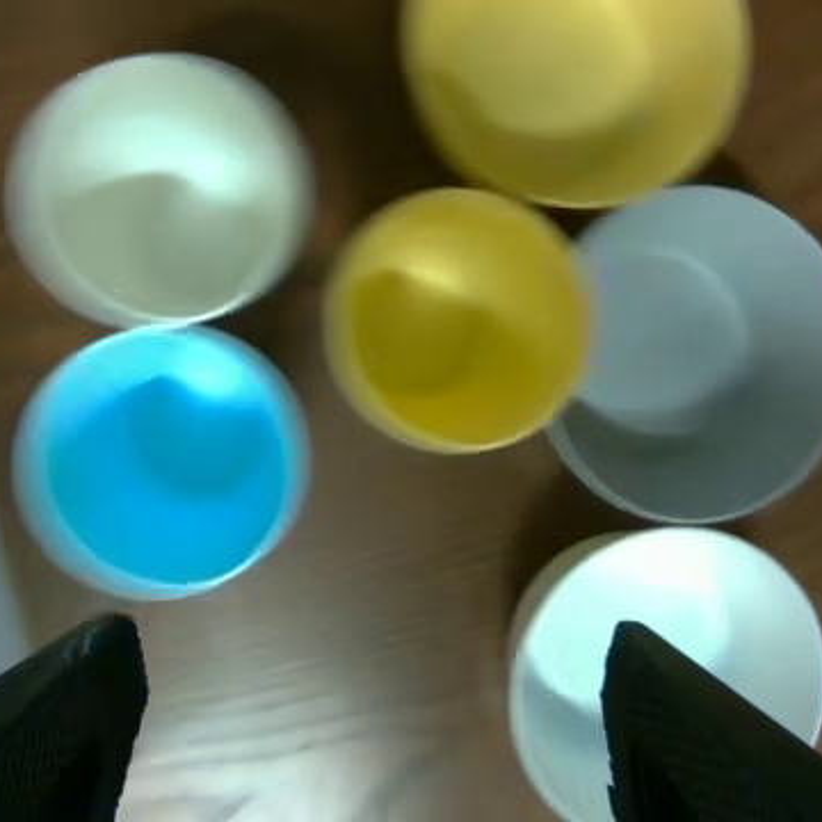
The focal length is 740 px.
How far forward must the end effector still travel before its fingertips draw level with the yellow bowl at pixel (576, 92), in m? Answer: 0.256 metres
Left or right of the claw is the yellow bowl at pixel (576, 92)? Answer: right
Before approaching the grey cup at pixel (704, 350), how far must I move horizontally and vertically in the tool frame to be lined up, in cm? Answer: 14.1 centimetres right and 3.5 centimetres down
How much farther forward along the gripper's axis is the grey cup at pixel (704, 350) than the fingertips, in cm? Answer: 22.1 centimetres
